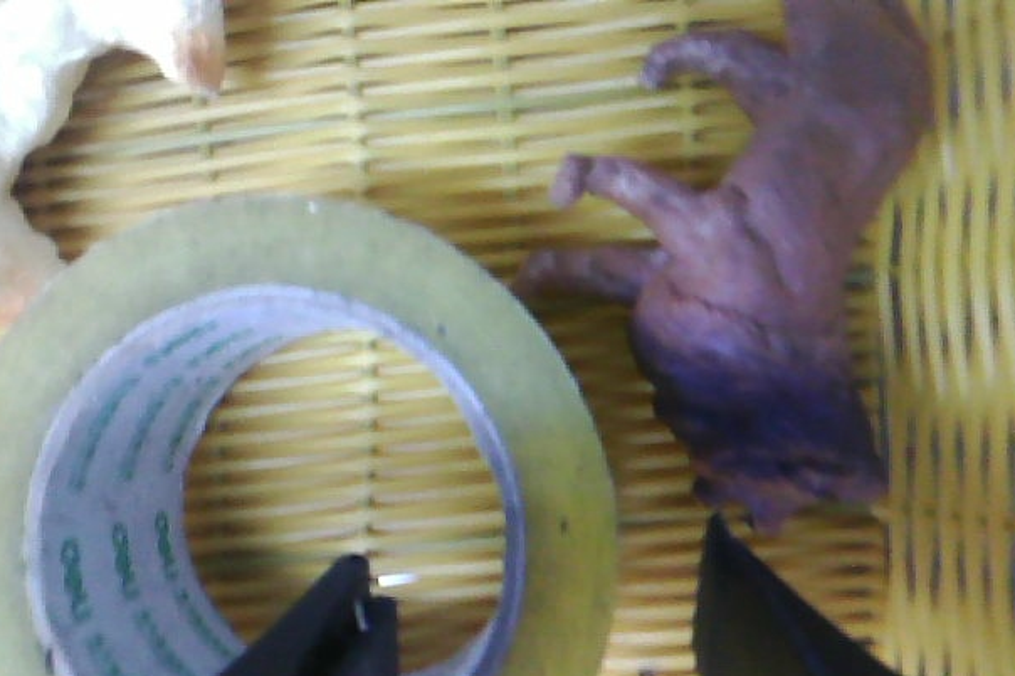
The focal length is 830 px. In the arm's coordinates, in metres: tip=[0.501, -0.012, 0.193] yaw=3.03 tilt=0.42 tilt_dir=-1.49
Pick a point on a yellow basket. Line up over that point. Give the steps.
Yellow basket: at (437, 110)
Going straight down, the gripper lands at: (551, 592)
Gap right in the picture ~ -0.025 m
Gap up in the picture ~ 0.094 m
Picture right, in the arm's axes = (cos(yaw), sin(yaw)) = (cos(3.03), sin(3.03)) = (-0.994, 0.111)
Picture up, in the arm's axes = (-sin(yaw), cos(yaw)) = (-0.111, -0.994)
Move = gap right * picture right + gap up * picture up = -0.025 * (-0.994, 0.111) + 0.094 * (-0.111, -0.994) = (0.014, -0.096) m
Goal = tip + move = (0.501, -0.012) + (0.014, -0.096) = (0.515, -0.108) m
Distance to move = sqrt(0.014**2 + (-0.096)**2) = 0.097 m
Lined up before moving (within 0.02 m)? 0.097 >= 0.02, so no
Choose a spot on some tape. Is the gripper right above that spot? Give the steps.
Tape: at (113, 370)
Going straight down, the gripper lands at: (551, 592)
Gap right in the picture ~ -0.070 m
Gap up in the picture ~ 0.036 m
Picture right, in the arm's axes = (cos(yaw), sin(yaw)) = (cos(3.03), sin(3.03)) = (-0.994, 0.111)
Picture up, in the arm's axes = (-sin(yaw), cos(yaw)) = (-0.111, -0.994)
Move = gap right * picture right + gap up * picture up = -0.070 * (-0.994, 0.111) + 0.036 * (-0.111, -0.994) = (0.066, -0.044) m
Goal = tip + move = (0.501, -0.012) + (0.066, -0.044) = (0.567, -0.056) m
Distance to move = sqrt(0.066**2 + (-0.044)**2) = 0.079 m
Lined up (within 0.02 m)? 0.079 >= 0.02, so no
